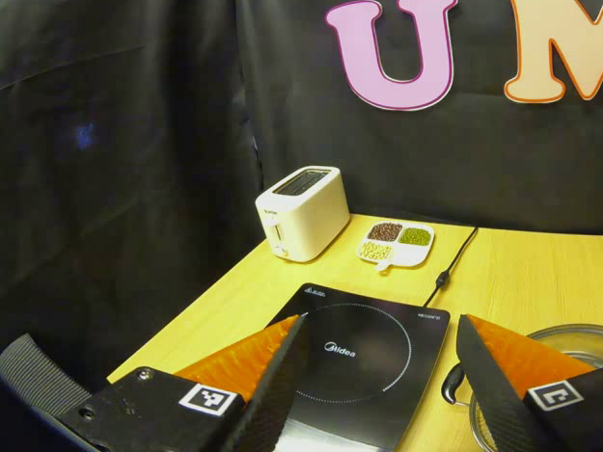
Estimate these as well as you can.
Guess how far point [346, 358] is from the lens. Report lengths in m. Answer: Measured from the camera, point [346, 358] is 0.388 metres away.
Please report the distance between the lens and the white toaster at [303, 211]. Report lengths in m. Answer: The white toaster at [303, 211] is at a depth of 0.635 metres.
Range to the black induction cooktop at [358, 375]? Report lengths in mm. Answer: From the viewpoint of this photo, the black induction cooktop at [358, 375] is 357 millimetres away.
